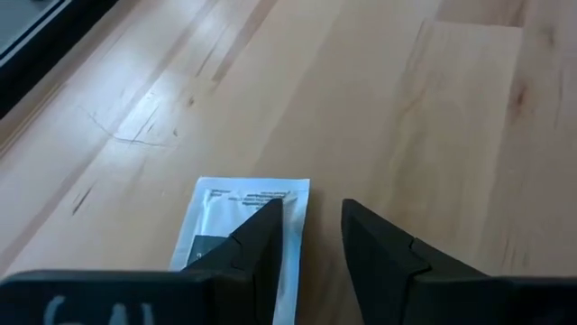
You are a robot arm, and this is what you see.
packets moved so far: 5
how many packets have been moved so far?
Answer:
5 packets have been moved so far.
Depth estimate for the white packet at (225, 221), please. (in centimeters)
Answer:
10.6 centimetres
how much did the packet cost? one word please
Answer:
unknown
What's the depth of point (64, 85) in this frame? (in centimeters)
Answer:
17.2 centimetres
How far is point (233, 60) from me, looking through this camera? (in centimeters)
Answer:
14.7 centimetres
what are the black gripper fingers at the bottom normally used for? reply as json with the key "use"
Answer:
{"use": "grasping and holding objects"}
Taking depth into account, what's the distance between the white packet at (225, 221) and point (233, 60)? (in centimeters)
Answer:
8.4 centimetres
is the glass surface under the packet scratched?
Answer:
it's wood, not glass
